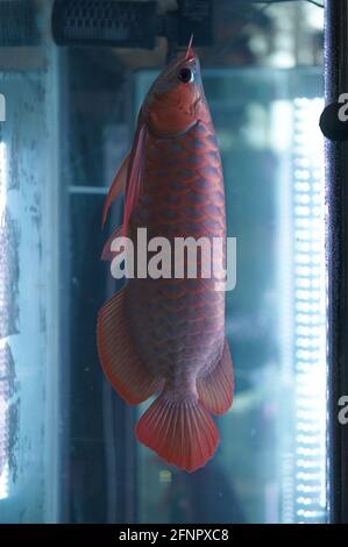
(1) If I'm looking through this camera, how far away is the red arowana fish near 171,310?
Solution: Approx. 131.8cm
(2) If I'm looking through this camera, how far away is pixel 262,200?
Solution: Approx. 164.6cm
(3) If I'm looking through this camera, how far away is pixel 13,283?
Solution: Approx. 150.8cm
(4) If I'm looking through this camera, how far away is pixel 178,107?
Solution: Approx. 128.3cm
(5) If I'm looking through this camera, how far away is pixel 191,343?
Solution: Approx. 131.5cm
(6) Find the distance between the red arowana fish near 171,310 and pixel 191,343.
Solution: Approx. 4.4cm
